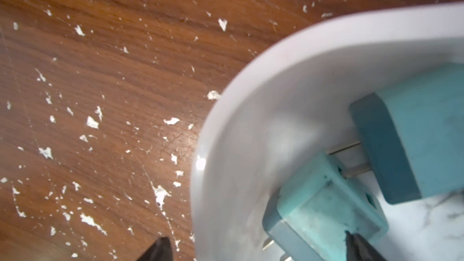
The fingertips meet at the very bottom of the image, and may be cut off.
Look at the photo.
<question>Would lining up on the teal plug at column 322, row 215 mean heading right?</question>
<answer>Yes</answer>
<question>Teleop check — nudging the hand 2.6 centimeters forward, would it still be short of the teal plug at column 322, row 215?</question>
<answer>No</answer>
